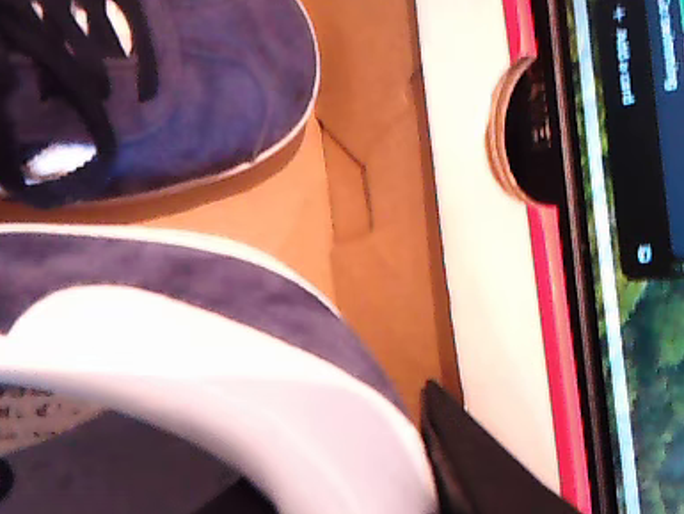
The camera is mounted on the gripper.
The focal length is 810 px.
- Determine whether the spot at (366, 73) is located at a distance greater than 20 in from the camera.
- no
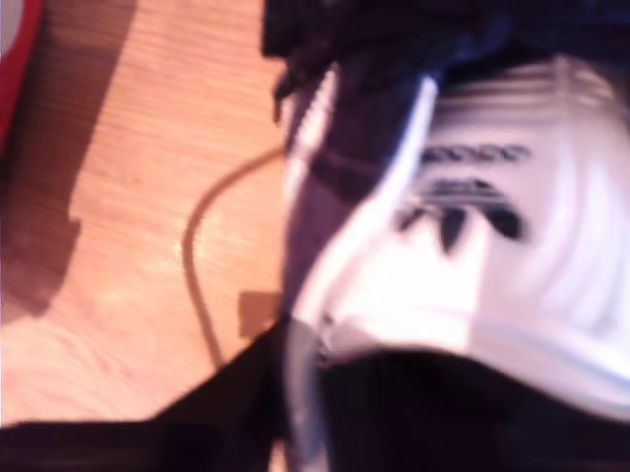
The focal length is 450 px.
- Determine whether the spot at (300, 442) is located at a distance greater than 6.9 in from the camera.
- no
